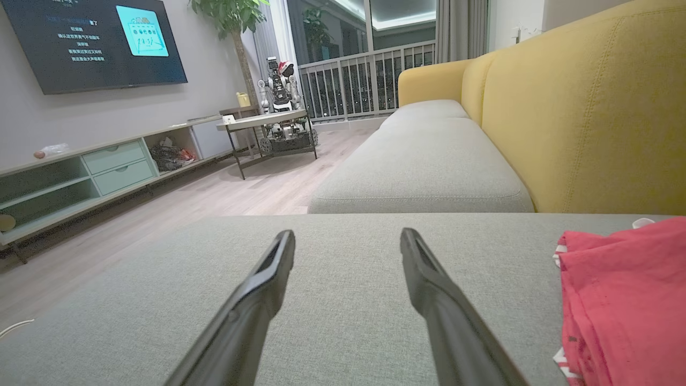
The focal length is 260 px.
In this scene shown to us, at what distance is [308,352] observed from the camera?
23.9 cm

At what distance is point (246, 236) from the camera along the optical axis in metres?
0.476

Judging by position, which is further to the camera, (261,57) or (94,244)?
(261,57)

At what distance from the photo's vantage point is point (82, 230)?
68.40 inches

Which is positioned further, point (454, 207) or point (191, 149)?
point (191, 149)

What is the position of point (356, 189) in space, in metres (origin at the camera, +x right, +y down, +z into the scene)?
(0.033, -0.067, 0.700)

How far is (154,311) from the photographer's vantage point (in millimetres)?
326

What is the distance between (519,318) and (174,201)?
2294mm

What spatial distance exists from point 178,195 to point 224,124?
69.0 centimetres

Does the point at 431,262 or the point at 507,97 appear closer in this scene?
the point at 431,262

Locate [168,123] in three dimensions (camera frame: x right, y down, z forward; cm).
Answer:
(-172.2, -90.2, 256.3)

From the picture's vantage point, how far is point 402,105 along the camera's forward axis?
2.762m

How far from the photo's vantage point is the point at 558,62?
526 mm

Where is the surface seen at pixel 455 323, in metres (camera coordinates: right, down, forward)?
(0.030, 0.029, 0.069)

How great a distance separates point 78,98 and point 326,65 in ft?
9.626

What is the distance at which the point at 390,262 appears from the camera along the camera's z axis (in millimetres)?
333

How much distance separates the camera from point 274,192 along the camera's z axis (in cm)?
185.4

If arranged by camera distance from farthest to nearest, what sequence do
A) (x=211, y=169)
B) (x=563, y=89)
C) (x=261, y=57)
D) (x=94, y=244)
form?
1. (x=261, y=57)
2. (x=211, y=169)
3. (x=94, y=244)
4. (x=563, y=89)

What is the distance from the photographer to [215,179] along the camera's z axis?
2440mm

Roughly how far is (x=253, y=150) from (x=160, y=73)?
46.04 inches

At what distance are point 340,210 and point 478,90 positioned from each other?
4.316 feet

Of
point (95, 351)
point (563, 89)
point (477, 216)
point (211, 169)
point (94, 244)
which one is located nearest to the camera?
point (95, 351)

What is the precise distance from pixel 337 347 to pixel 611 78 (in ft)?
1.906
